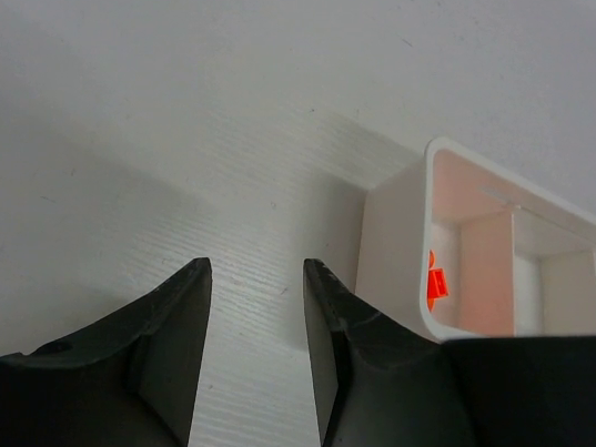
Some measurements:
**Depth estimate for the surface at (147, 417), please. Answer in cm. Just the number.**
7.5

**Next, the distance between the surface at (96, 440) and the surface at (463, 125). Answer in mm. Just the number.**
328

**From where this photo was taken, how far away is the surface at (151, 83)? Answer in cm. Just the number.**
21.3

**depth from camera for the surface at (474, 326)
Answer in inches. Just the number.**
10.3

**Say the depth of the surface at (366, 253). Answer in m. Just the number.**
0.241

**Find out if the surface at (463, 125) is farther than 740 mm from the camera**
no

